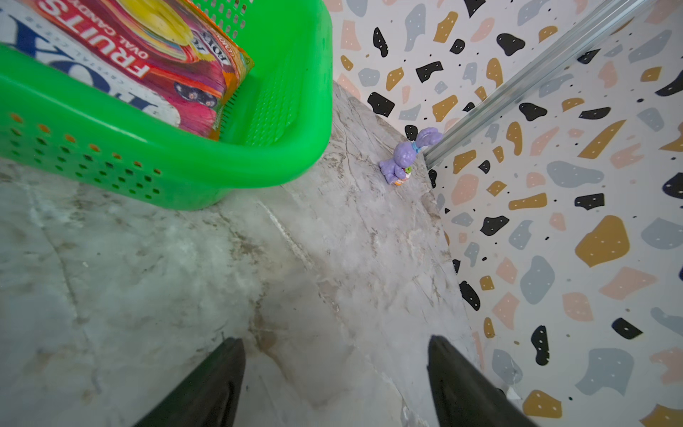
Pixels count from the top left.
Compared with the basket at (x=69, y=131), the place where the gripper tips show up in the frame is lower.
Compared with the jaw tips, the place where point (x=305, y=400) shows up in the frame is lower.
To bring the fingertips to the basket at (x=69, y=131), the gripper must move 7.7 cm to the left, 7.7 cm up and 0.7 cm forward.
